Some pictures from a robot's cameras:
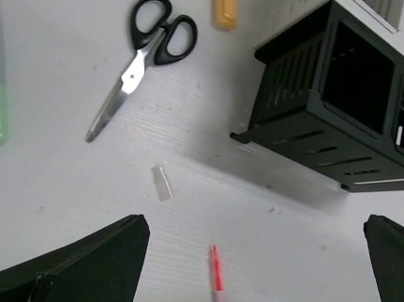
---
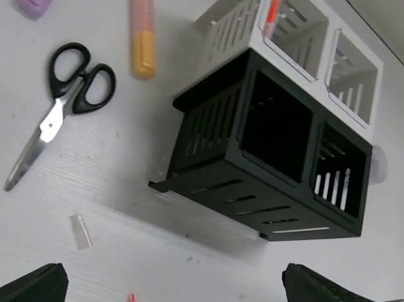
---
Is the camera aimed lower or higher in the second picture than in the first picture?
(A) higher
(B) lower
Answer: (A)
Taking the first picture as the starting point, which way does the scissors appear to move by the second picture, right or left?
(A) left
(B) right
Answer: (A)
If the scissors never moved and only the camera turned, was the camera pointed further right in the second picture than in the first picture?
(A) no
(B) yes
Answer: (B)
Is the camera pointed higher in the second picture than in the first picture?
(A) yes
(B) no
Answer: (A)
